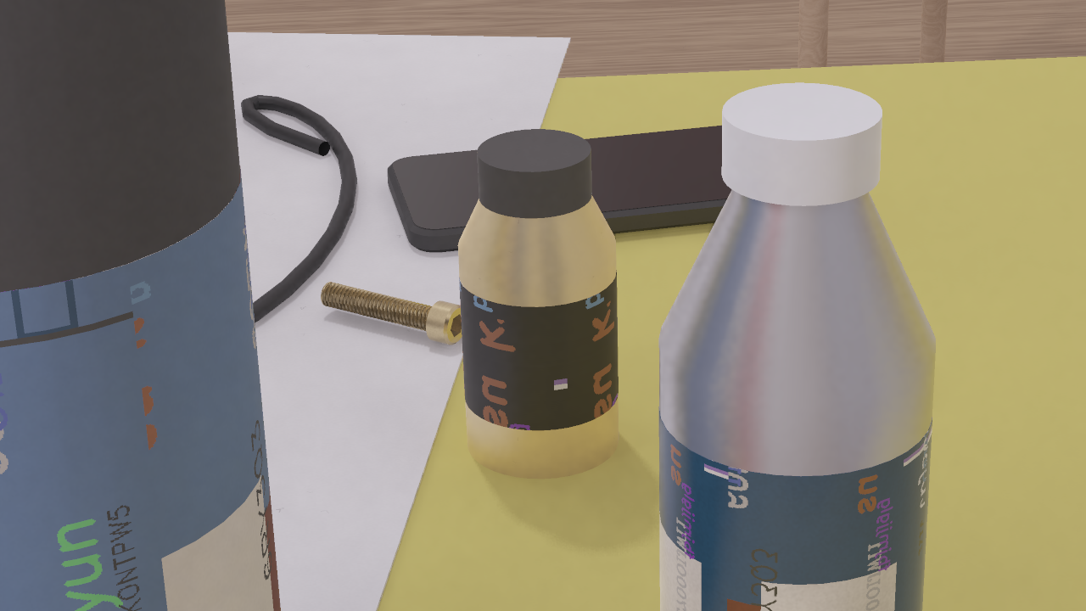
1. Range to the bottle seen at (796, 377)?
around 43.1cm
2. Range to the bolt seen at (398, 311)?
around 70.1cm
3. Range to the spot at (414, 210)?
around 76.9cm
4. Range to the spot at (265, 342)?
around 70.2cm
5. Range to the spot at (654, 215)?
around 76.6cm
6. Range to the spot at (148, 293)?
around 39.1cm
